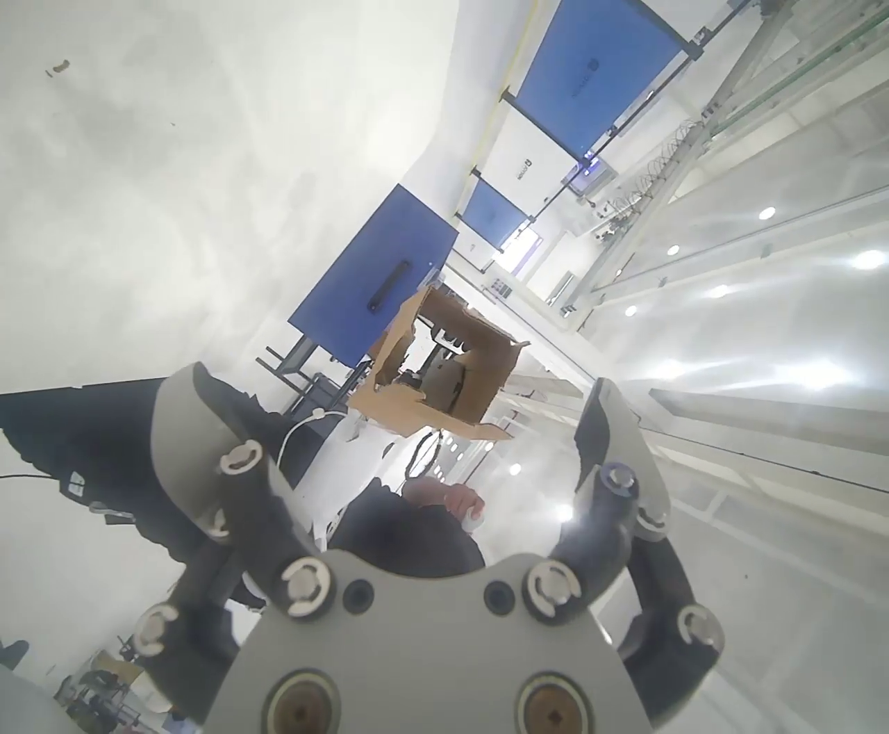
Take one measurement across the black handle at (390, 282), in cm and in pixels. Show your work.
Physical span ≈ 13.9 cm
Edge pixels: (368, 310), (408, 261)
Apparent span = √((408 − 368)² + (310 − 261)²) = 63 px
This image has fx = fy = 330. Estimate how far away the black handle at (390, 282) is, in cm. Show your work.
Distance from the camera = focal length × physical span ÷ apparent span = 330 × 13.9 ÷ 63 = 72.8 cm
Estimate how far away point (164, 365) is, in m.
0.386
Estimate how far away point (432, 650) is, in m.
0.051
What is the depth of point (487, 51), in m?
2.299
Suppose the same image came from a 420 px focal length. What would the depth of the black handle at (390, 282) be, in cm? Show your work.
Distance from the camera = focal length × physical span ÷ apparent span = 420 × 13.9 ÷ 63 = 92.7 cm
